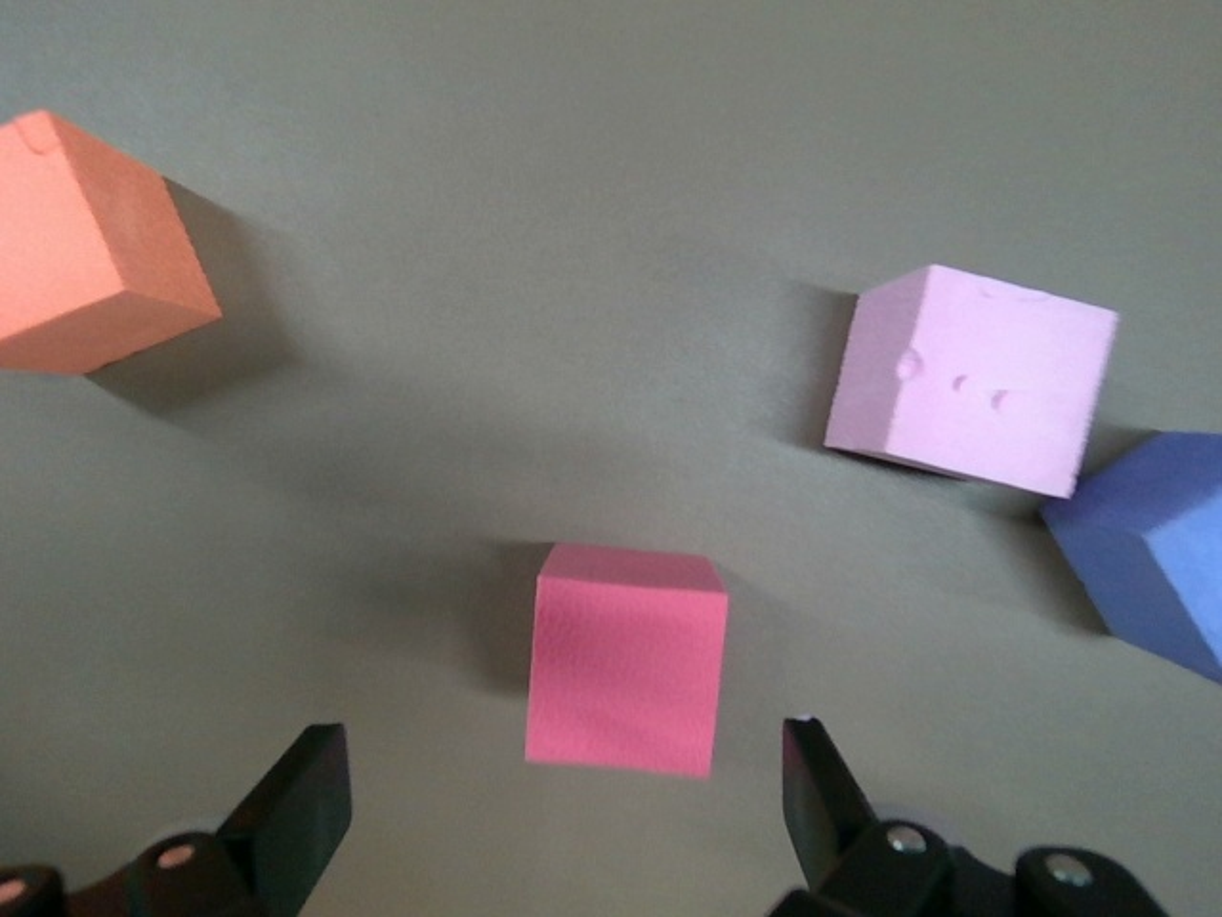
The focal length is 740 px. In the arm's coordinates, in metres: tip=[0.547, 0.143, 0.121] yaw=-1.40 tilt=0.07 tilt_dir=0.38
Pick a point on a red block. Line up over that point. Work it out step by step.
Red block: at (627, 656)
Going straight down, the gripper lands at: (581, 647)
Offset right in the picture ~ 0.014 m
Offset up in the picture ~ -0.002 m
Picture right, in the arm's axes = (cos(yaw), sin(yaw)) = (cos(-1.40), sin(-1.40)) = (0.170, -0.985)
Picture up, in the arm's axes = (-sin(yaw), cos(yaw)) = (0.985, 0.170)
Move = offset right * picture right + offset up * picture up = 0.014 * (0.170, -0.985) + (-0.002) * (0.985, 0.170) = (0.000, -0.014) m
Target = tip + move = (0.547, 0.143) + (0.000, -0.014) = (0.547, 0.129) m
Distance to move = sqrt(0.000**2 + (-0.014)**2) = 0.014 m
Lined up to begin with (within 0.02 m)? 0.014 < 0.02, so yes
